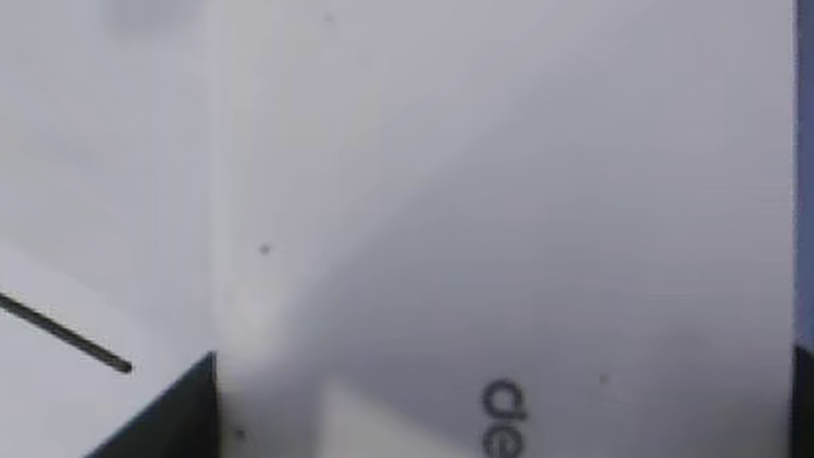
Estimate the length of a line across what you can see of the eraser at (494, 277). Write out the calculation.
Real size: about 5.9 cm
Edges: (217, 277), (791, 277)
Size in pixels = 791 - 217 = 574 px
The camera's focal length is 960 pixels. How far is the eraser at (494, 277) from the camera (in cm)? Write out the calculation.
Depth = focal length * real size / size in pixels = 960 * 5.9 / 574 = 9.9 cm
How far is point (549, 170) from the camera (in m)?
0.098
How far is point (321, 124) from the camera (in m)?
0.098
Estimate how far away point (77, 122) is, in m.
0.136
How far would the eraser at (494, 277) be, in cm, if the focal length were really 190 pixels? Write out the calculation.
Depth = focal length * real size / size in pixels = 190 * 5.9 / 574 = 2.0 cm
